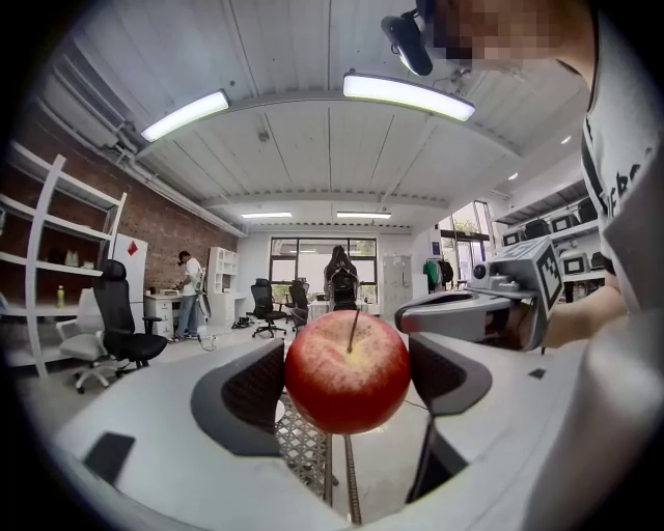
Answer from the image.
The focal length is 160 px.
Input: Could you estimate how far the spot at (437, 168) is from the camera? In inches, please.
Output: 78.0
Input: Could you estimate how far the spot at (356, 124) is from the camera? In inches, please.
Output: 55.2
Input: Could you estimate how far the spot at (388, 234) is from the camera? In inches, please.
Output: 188.5
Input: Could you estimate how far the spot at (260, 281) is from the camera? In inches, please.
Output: 113.4
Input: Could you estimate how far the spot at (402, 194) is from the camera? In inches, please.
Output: 112.5
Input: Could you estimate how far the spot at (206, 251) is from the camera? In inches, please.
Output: 118.2
